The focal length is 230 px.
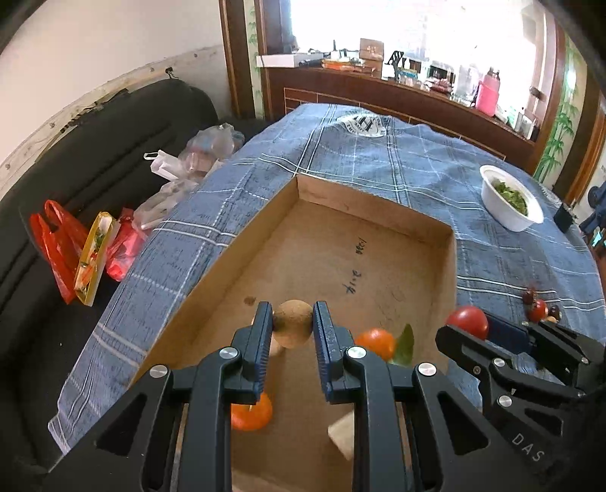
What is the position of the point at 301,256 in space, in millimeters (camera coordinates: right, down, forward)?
(11, 8, 245)

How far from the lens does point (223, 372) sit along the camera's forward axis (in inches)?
2.74

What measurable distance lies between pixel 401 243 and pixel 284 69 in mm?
975

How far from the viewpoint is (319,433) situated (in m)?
0.137

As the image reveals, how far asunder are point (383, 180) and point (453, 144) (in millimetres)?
310

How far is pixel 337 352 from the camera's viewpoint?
0.081 m

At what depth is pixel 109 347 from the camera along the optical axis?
0.159 meters

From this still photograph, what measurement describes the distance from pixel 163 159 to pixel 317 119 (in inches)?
23.40

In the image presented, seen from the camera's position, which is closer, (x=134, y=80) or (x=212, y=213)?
(x=212, y=213)

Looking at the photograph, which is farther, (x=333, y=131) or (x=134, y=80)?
(x=134, y=80)

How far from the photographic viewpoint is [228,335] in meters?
0.193

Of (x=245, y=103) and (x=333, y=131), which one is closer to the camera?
(x=333, y=131)

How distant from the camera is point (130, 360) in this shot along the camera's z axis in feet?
0.508

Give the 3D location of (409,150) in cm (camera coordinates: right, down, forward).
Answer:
(23.9, -19.8, 40.2)

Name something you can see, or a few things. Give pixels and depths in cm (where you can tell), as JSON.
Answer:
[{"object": "black sofa", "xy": [95, 170]}, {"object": "green leaf", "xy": [405, 346], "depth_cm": 17.4}, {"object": "brown round fruit", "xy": [292, 328], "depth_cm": 11.6}, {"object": "shallow cardboard tray", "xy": [227, 265], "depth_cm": 21.4}]

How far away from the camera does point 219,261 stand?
203 mm

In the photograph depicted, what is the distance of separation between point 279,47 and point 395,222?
1051 millimetres

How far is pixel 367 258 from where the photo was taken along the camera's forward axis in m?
0.239
